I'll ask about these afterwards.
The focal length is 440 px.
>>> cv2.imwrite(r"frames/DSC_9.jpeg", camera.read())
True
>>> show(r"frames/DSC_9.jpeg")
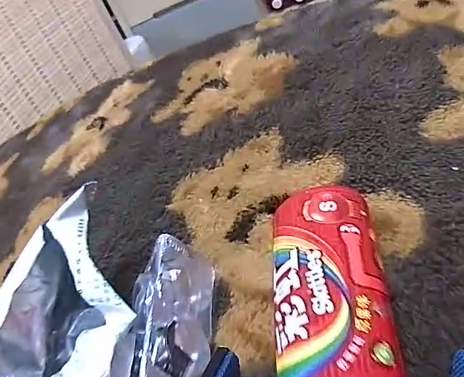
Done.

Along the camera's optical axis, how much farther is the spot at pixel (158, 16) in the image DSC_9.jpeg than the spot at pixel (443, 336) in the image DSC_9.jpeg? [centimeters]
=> 134.1
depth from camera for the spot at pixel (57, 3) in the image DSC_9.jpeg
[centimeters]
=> 90.5
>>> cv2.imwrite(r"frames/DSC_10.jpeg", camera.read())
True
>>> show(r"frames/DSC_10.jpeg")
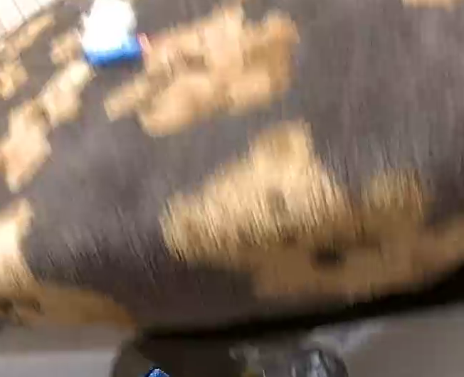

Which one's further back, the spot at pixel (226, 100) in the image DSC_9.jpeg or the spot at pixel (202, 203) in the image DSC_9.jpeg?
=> spot at pixel (226, 100) in the image DSC_9.jpeg
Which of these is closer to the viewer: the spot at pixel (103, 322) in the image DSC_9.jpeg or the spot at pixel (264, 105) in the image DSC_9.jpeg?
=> spot at pixel (103, 322) in the image DSC_9.jpeg
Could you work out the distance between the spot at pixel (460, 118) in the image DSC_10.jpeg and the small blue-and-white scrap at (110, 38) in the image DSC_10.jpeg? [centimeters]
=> 24.2
